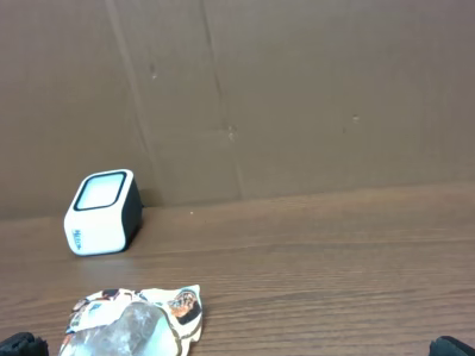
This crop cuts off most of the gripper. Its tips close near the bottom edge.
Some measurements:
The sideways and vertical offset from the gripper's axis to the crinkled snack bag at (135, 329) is 0.10 metres to the left and 0.17 metres down.
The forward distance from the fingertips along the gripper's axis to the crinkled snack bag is 0.21 metres.
